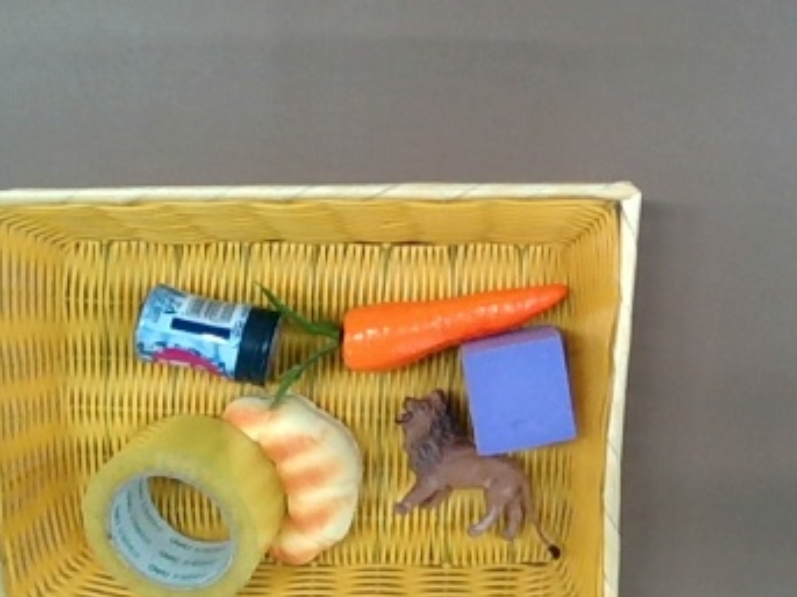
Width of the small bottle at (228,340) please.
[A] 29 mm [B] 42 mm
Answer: B
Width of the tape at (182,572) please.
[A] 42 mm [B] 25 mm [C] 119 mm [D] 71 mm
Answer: C
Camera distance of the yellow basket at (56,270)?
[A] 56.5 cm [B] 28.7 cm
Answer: A
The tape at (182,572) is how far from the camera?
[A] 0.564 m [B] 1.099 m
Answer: A
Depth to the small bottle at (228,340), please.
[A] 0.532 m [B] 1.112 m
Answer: A
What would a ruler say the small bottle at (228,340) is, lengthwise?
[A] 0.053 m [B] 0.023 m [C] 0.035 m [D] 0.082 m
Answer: D
